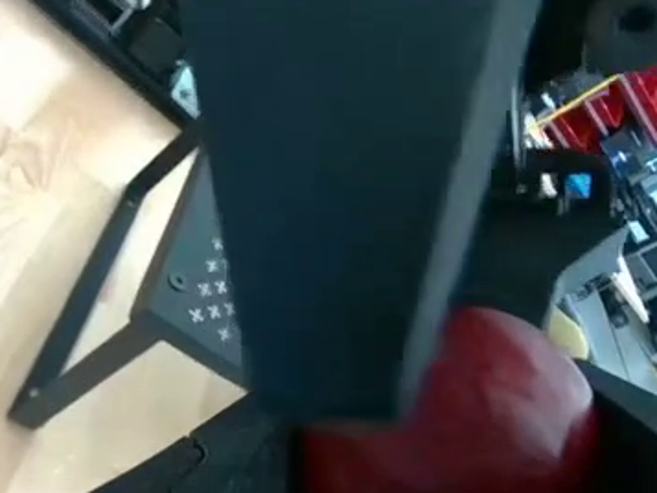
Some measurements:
I'd like the distance from the camera to the point at (219, 284). 28.5 centimeters
Say which is more distant from the camera: the point at (472, 254) or the point at (81, 300). The point at (81, 300)
How far from the camera would you say the point at (427, 271) is? 4.6 centimeters
Say how far the point at (472, 254) is from the point at (124, 282). 33.2 centimeters
Compute the depth of the point at (11, 149) in camera coordinates. 40.8 centimeters
Is the camera more than 58 centimeters away from the point at (124, 282)? (Y/N) N
Judge whether the point at (291, 179) lies more than 2 centimeters away from the camera. (Y/N) Y
Determine the distance from the point at (291, 179) to the point at (11, 149). 41.7 centimeters
